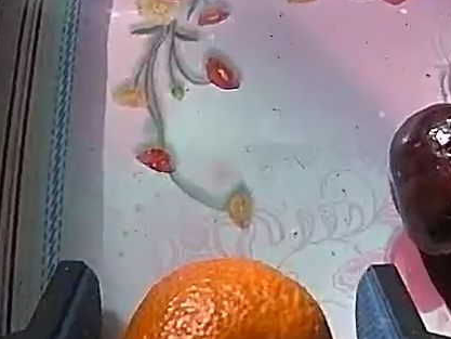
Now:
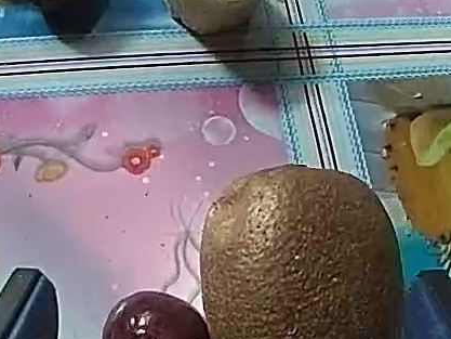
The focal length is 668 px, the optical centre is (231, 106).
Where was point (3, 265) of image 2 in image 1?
[253, 84]
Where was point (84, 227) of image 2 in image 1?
[344, 52]
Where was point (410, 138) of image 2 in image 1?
out of view
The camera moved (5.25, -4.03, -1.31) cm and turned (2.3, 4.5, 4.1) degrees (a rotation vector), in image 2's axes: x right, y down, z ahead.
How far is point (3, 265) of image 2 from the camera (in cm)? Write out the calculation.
Same point in image 1: (253, 84)
Lens distortion: too large to triangulate
Depth by eye ~ 16.4 cm
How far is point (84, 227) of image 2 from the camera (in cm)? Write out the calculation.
Same point in image 1: (344, 52)
Lens distortion: small
Without the rotation = (344, 52) rotated by (-2.3, -4.5, -4.1) degrees = (287, 73)
Parallax in x = 287 - 84 = 203 px
Pixels from centre = 287 - 231 = 56 px
Depth = (focal length * move right - pixels from centre * move ahead) / parallax = (668 * 5.25 - 56 * (-1.31)) / 203 = (3507 - (-73.36)) / 203 = 3580.36 / 203 = 17.6 cm
